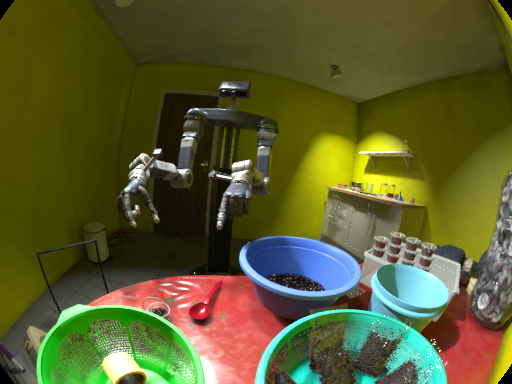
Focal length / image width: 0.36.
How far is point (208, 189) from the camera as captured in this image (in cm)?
246.8

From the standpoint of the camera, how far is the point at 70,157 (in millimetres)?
1084

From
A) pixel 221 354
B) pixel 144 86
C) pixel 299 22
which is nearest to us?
pixel 221 354

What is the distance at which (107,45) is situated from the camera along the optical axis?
1091mm

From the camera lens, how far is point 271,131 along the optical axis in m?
1.00

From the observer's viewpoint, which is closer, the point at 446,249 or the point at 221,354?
the point at 221,354

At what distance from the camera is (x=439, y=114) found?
1.28m

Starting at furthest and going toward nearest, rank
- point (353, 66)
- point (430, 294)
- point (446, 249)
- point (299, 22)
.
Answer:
point (353, 66) > point (299, 22) > point (446, 249) > point (430, 294)

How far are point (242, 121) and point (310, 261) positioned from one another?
2.630ft

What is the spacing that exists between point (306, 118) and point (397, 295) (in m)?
2.69

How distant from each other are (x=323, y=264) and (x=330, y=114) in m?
2.82

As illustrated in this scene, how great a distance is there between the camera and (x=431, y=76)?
1191 mm

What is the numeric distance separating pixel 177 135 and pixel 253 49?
1482 mm

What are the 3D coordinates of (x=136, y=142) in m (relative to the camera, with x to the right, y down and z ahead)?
(-1.653, -0.685, 2.142)

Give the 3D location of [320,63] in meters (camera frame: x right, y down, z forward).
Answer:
(0.815, -1.623, 1.860)

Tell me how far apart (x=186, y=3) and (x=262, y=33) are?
0.84 meters

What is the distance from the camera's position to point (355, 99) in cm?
266.0

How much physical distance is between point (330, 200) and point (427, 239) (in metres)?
1.56

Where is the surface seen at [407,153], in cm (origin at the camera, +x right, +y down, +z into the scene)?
(180.7, -45.9, 166.8)

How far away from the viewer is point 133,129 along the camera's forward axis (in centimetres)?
210.0

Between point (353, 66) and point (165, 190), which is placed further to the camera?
point (165, 190)

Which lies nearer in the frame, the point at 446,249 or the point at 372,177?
the point at 446,249

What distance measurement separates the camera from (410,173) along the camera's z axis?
1.80 m
